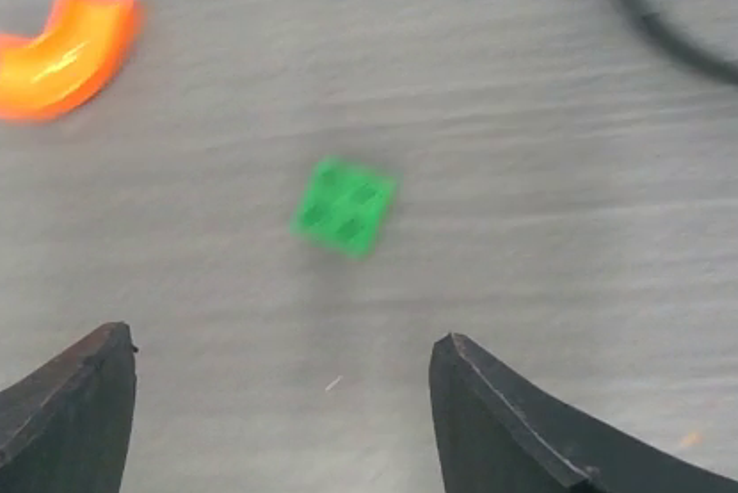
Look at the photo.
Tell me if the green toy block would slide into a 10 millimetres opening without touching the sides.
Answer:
no
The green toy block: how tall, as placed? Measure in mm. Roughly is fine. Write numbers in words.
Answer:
nineteen millimetres
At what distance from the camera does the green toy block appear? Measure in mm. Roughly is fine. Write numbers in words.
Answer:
three hundred sixteen millimetres
